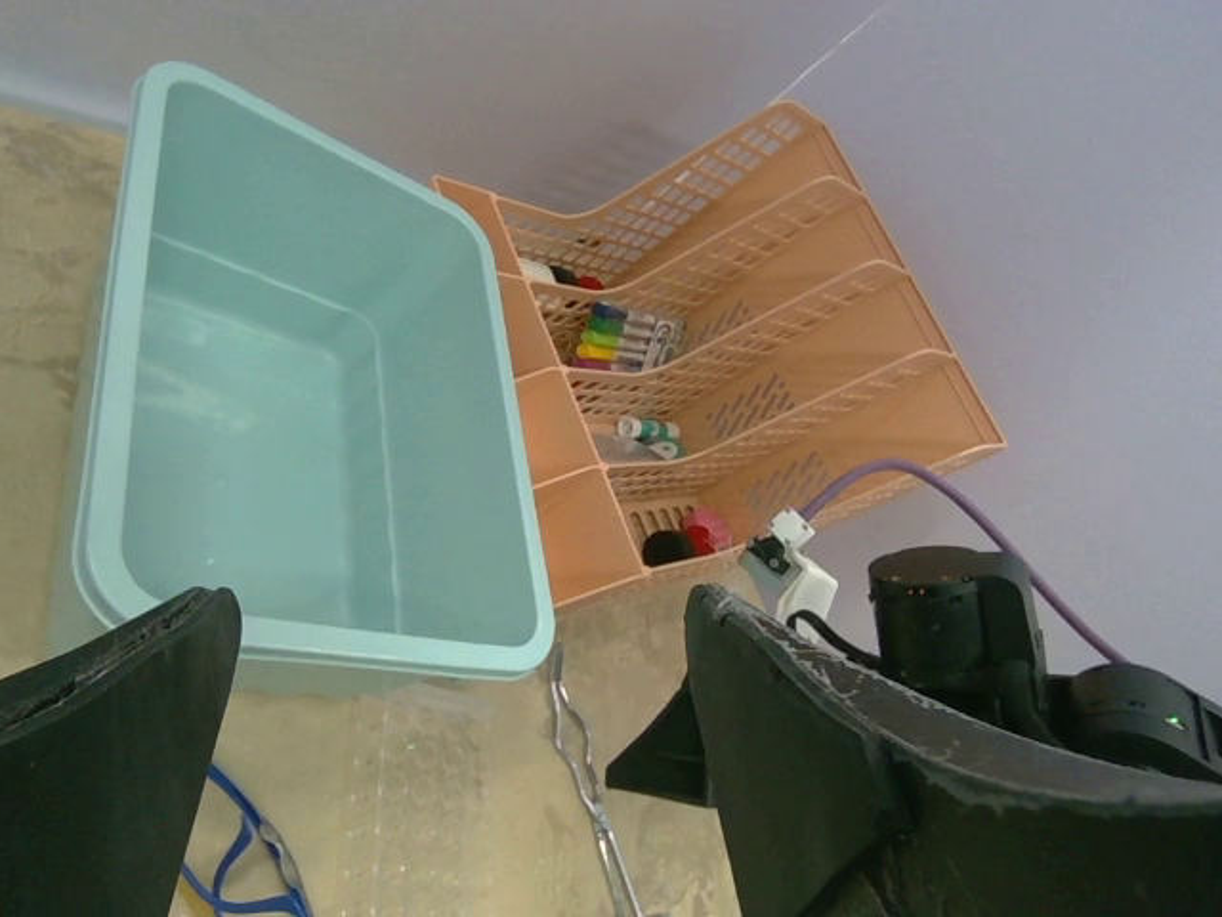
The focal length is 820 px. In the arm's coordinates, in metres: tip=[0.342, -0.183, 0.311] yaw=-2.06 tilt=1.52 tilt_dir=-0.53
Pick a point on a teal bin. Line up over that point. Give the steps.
Teal bin: at (300, 469)
Spot straight below the gripper: (8, 879)
Offset right in the picture ≈ 0.085 m
Offset up in the picture ≈ 0.246 m
Picture right, in the arm's axes = (cos(yaw), sin(yaw)) = (cos(-2.06), sin(-2.06)) = (-0.470, -0.883)
Picture up, in the arm's axes = (-sin(yaw), cos(yaw)) = (0.883, -0.470)
Move = offset right × picture right + offset up × picture up = 0.085 × (-0.470, -0.883) + 0.246 × (0.883, -0.470) = (0.177, -0.191) m
New position = tip + move = (0.342, -0.183) + (0.177, -0.191) = (0.519, -0.374) m
Distance to move = √(0.177² + (-0.191)²) = 0.260 m
Lined up already (within 0.02 m)? 0.260 ≥ 0.02, so no
